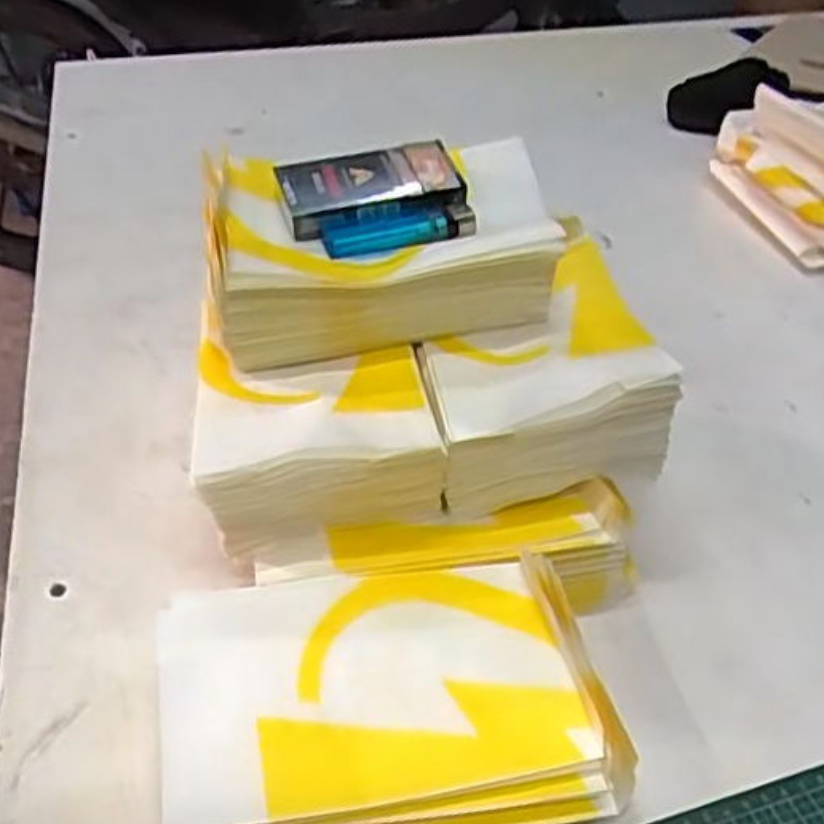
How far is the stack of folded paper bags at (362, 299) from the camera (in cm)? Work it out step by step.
Endpoints: (206, 264), (565, 245)
Real size ≈ 20.0 cm
Size in the image = √((565 − 206)² + (264 − 245)²) = 360 px
Focal length ≈ 910 px
Depth = focal length × real size ÷ size in the image = 910 × 20.0 ÷ 360 = 50.6 cm
